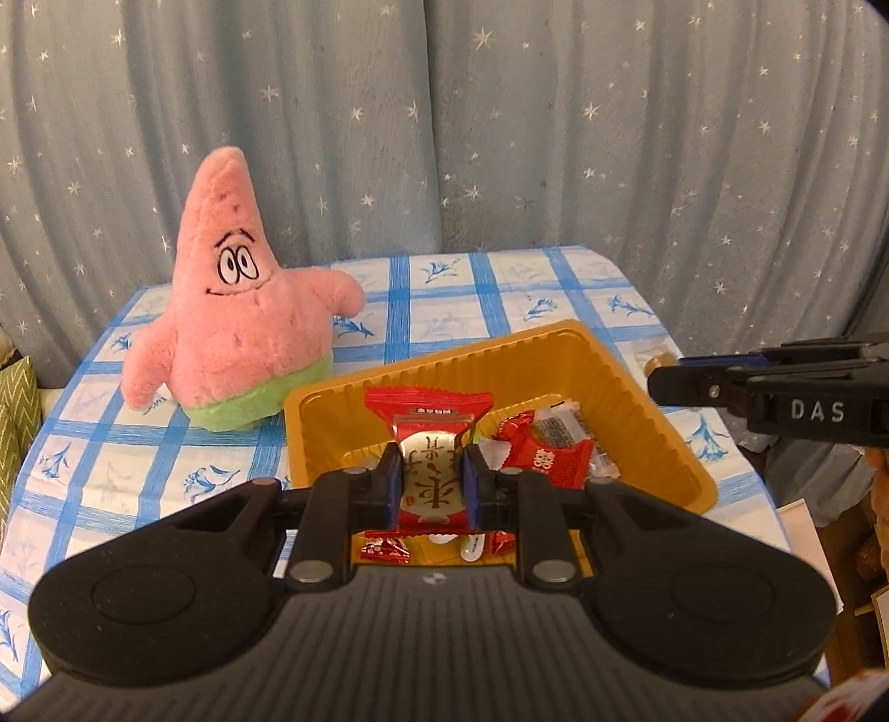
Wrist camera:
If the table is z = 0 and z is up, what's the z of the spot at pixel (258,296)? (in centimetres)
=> 13.0 cm
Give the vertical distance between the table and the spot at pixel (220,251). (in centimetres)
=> 16.5 cm
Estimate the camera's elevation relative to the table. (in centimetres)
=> 29.8 cm
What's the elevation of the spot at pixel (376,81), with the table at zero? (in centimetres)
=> 26.6 cm
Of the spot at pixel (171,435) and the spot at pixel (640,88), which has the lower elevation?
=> The spot at pixel (171,435)
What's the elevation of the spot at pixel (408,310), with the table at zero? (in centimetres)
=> 0.0 cm
